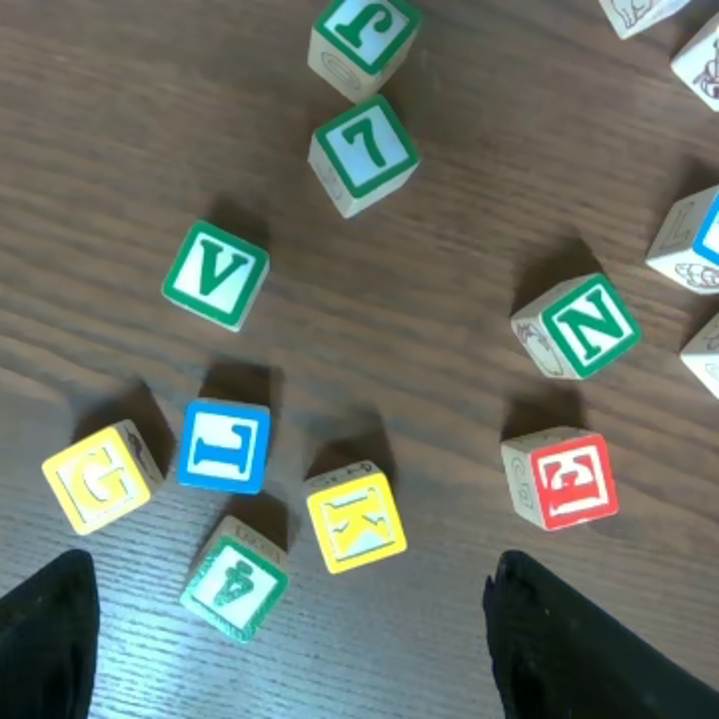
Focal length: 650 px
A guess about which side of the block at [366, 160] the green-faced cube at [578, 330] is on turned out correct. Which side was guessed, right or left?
right
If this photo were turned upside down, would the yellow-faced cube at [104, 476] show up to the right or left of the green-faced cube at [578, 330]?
right
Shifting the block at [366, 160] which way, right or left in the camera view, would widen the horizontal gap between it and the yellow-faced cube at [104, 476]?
right
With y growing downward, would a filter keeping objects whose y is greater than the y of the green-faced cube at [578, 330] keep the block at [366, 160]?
no
